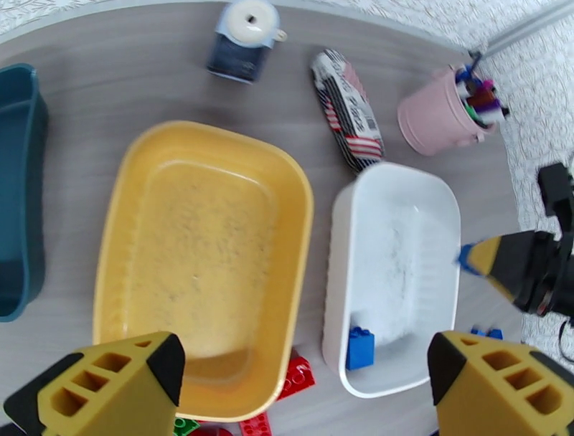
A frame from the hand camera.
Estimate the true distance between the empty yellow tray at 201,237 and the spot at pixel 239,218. about 42 millimeters
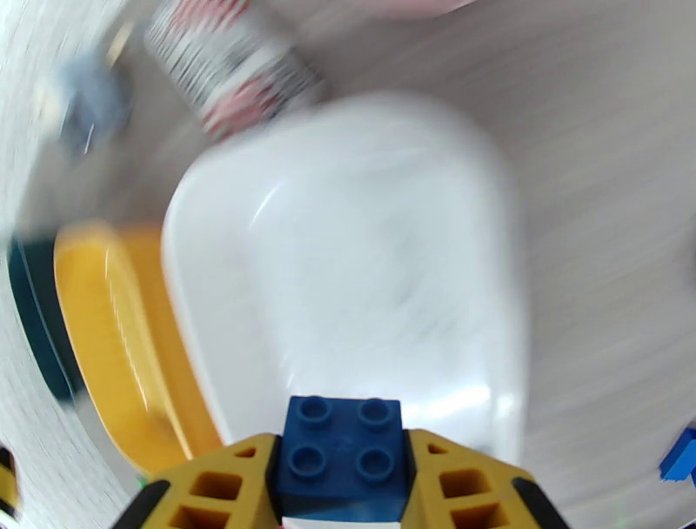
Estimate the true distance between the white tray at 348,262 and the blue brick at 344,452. about 136 millimeters
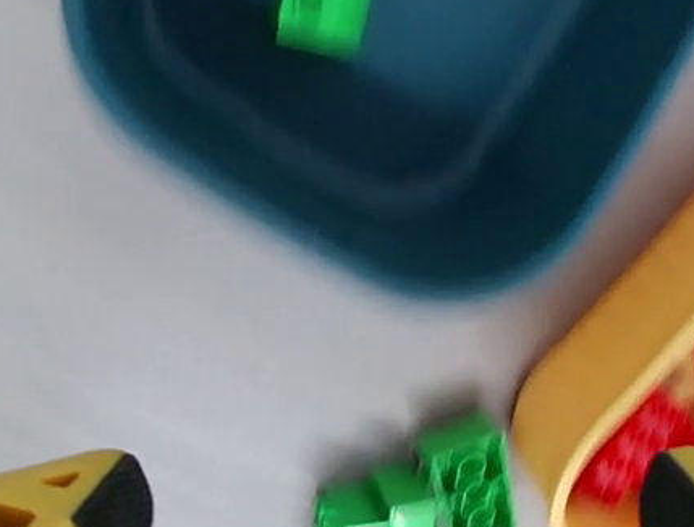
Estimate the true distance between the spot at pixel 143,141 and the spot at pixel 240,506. about 181 millimeters
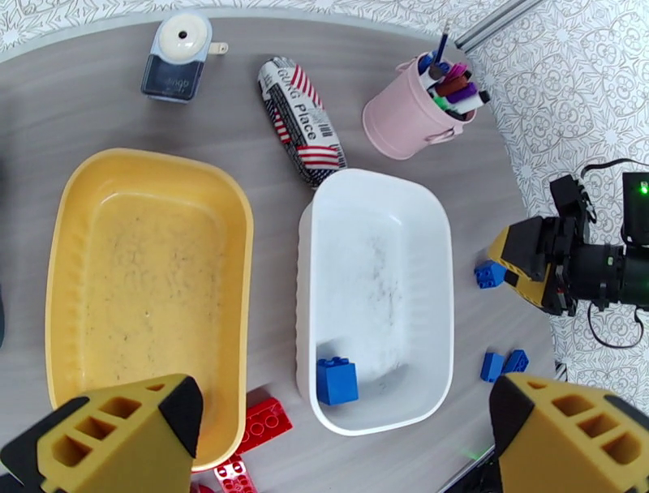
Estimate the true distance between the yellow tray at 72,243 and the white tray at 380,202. about 315 millimeters
